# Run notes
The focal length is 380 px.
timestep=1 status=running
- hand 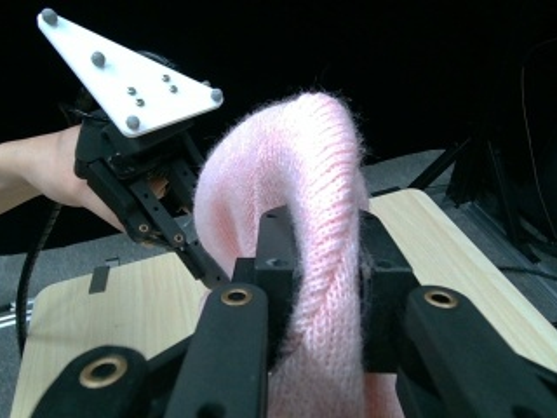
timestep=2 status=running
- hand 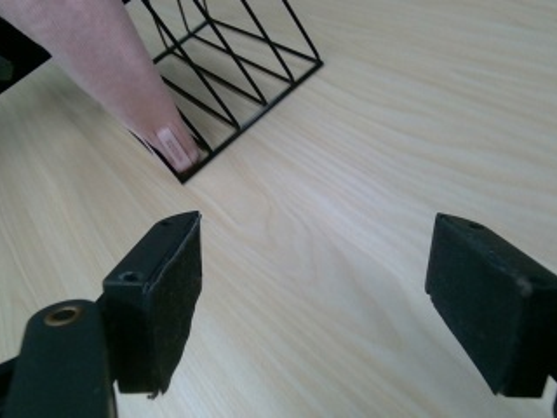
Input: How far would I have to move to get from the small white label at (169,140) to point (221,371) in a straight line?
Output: 16.5 centimeters
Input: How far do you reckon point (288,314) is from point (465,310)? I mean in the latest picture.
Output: 14.1 centimeters
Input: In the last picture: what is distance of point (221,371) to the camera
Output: 20.9 centimeters
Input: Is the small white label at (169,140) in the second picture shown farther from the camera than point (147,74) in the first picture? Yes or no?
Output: Yes
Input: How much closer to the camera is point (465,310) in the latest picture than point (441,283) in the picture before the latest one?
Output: 40.2 centimeters
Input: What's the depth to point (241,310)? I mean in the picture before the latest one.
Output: 6.7 centimeters
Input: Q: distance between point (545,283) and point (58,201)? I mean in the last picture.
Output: 36.7 centimeters
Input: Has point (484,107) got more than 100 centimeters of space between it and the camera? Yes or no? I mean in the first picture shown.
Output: Yes
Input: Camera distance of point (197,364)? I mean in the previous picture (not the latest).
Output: 5.5 centimeters
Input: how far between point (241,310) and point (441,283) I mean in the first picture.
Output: 47.7 centimeters
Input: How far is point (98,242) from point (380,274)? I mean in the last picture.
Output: 21.4 centimeters
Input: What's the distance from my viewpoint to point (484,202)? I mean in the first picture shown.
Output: 152.3 centimeters
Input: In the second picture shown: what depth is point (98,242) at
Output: 29.4 centimeters
